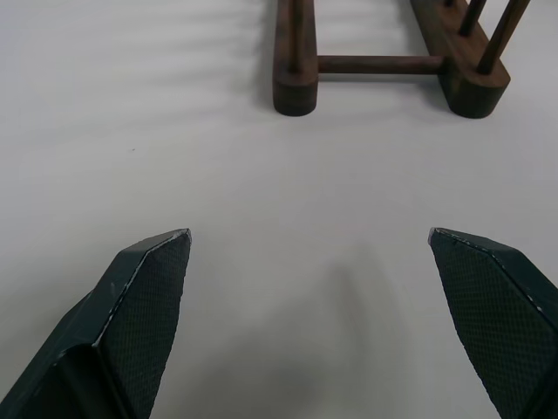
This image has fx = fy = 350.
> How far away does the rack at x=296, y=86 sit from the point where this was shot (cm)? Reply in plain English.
Relative to the camera, the rack at x=296, y=86 sits at a depth of 16.7cm.
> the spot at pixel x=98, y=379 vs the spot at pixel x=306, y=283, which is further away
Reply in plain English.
Between the spot at pixel x=98, y=379 and the spot at pixel x=306, y=283, the more distant from the lens is the spot at pixel x=306, y=283.
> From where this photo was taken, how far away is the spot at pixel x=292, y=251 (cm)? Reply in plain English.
The camera depth at the spot at pixel x=292, y=251 is 13.4cm.
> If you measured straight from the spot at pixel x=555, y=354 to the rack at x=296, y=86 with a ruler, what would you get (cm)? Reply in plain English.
A string stretched from the spot at pixel x=555, y=354 to the rack at x=296, y=86 would measure 14.4cm.
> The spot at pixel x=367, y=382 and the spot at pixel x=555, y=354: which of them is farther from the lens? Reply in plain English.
Between the spot at pixel x=367, y=382 and the spot at pixel x=555, y=354, the more distant from the lens is the spot at pixel x=367, y=382.
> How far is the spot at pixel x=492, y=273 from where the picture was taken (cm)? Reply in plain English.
Measured from the camera, the spot at pixel x=492, y=273 is 7.3cm away.
